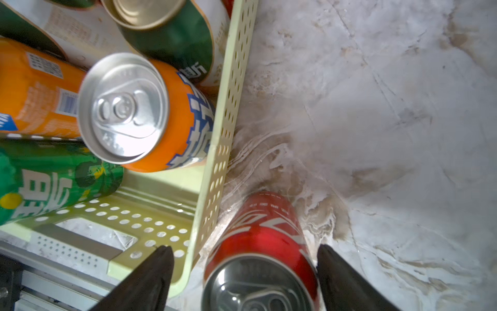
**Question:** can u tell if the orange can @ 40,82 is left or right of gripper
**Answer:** left

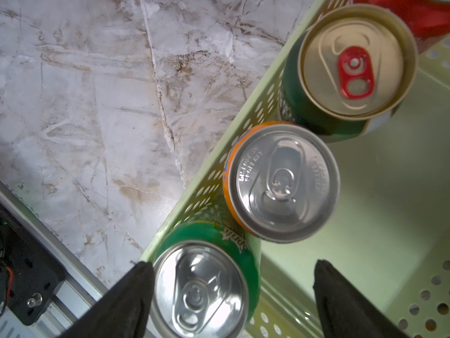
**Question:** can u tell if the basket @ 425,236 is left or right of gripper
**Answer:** right

